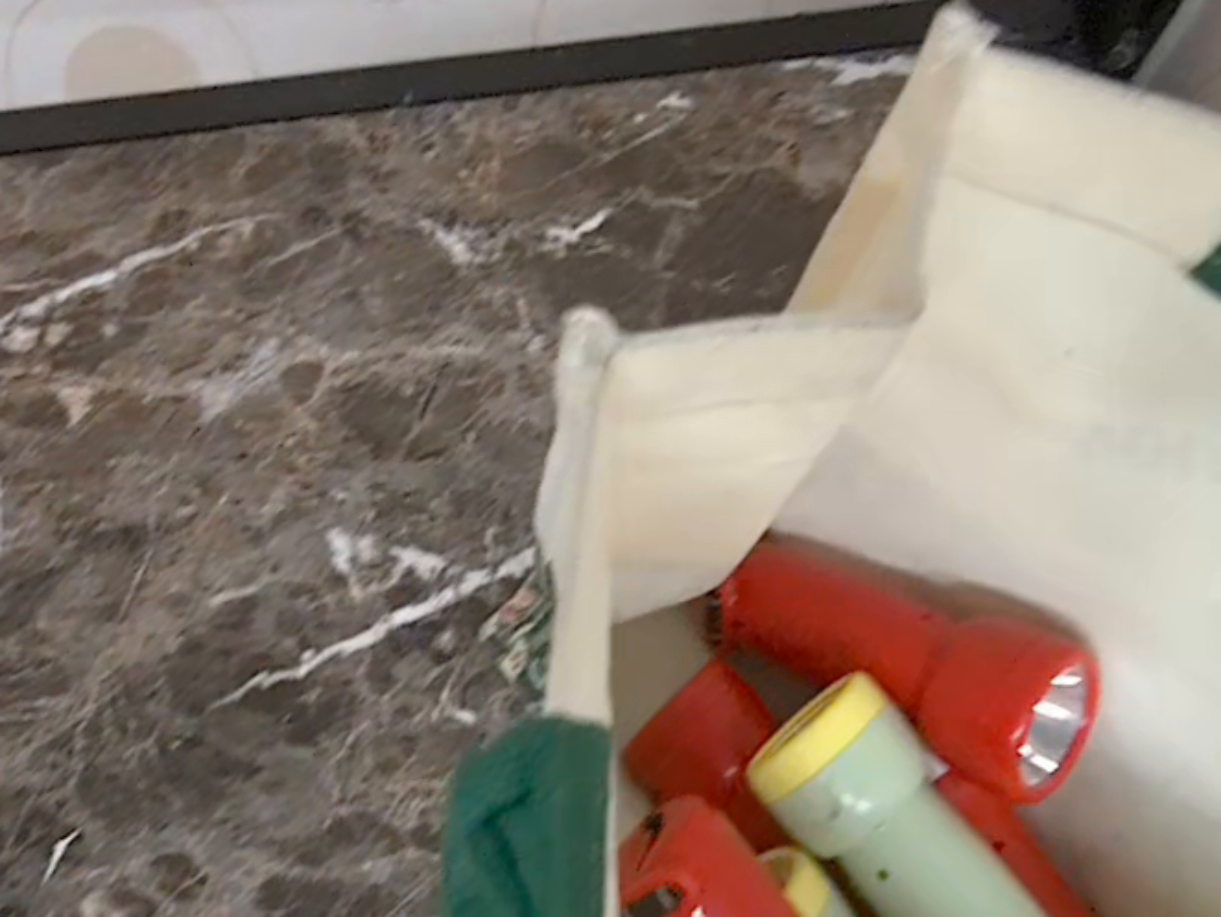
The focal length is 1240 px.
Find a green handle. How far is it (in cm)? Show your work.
Pixel: (533, 790)
Endpoints: (442, 896), (602, 904)
Apparent size = sqrt((602 - 442)^2 + (904 - 896)^2) = 160 px
Actual size: about 2.8 cm
Depth = focal length * actual size / apparent size = 1240 * 2.8 / 160 = 21.7 cm
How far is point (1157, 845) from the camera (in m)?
0.358
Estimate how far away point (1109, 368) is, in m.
0.291
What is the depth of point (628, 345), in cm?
21.7
